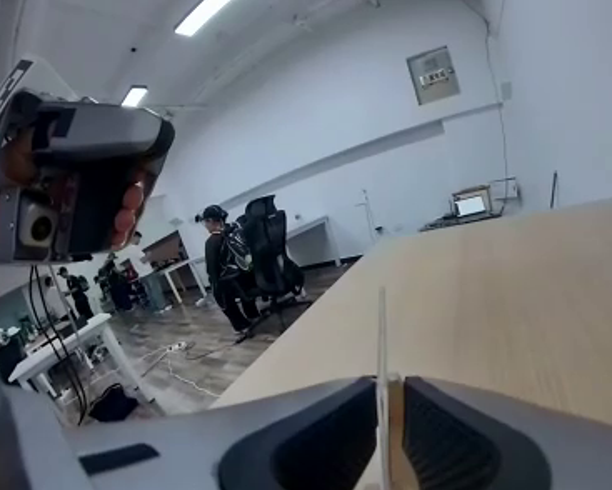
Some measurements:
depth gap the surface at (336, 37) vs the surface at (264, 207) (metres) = 0.37
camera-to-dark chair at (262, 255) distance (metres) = 2.20
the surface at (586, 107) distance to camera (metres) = 0.58
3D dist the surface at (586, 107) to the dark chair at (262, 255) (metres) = 2.35
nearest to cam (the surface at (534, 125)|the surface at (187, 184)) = surface at (534, 125)
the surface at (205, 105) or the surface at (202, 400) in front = surface at (202, 400)
